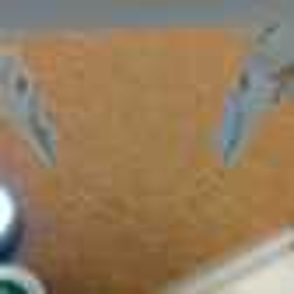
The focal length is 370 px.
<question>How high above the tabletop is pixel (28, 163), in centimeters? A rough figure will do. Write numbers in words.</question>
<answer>zero centimetres</answer>
